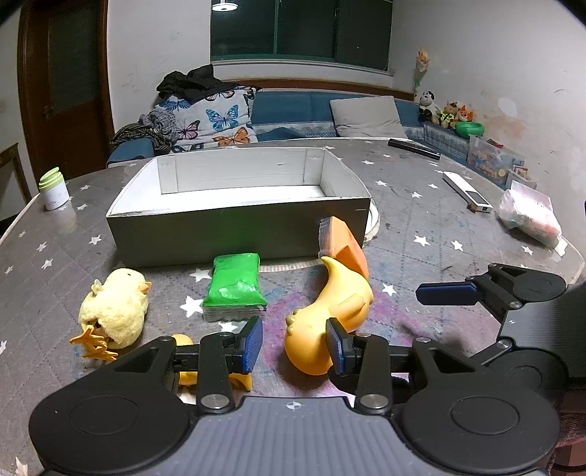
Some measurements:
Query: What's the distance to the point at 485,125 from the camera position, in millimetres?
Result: It's 1676mm away.
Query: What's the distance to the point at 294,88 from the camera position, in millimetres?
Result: It's 2051mm away.
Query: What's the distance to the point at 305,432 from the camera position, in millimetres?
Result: It's 50mm away.
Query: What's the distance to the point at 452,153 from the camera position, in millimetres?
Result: It's 1896mm away.
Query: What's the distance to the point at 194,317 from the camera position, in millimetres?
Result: It's 230mm away.
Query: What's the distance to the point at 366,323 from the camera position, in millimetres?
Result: It's 234mm away.
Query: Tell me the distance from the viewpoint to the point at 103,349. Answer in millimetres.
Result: 161mm.
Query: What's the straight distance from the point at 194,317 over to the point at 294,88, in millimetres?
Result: The distance is about 2384mm.
